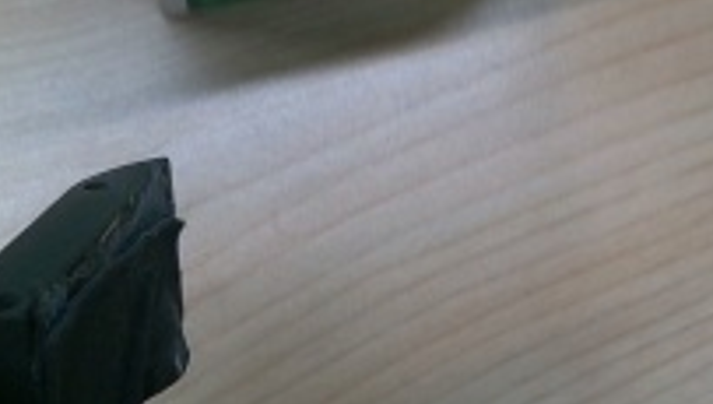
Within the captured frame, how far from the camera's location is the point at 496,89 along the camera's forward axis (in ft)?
0.536

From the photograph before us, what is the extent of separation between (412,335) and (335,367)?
0.017 metres

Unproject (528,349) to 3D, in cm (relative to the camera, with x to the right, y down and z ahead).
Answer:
(3.6, 3.1, 15.7)

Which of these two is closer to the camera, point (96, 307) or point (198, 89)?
point (96, 307)

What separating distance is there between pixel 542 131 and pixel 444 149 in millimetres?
22

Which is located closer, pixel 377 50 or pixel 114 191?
pixel 114 191

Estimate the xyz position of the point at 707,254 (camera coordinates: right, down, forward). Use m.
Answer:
(0.078, 0.012, 0.166)

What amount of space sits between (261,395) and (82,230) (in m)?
0.077

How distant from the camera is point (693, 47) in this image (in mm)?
171

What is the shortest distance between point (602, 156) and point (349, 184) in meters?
0.056

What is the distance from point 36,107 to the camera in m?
0.150

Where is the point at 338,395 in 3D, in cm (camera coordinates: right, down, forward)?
(-0.3, 3.8, 15.1)

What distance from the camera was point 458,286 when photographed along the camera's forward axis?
157 millimetres

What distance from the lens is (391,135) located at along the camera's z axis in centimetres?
15.9

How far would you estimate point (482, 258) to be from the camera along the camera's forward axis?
0.159 meters

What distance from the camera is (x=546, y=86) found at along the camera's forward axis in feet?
0.542

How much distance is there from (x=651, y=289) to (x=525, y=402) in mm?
37

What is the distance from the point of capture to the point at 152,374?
0.295ft

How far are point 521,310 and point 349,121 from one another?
5.3 centimetres

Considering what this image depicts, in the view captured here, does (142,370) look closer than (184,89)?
Yes

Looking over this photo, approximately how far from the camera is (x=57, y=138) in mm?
150
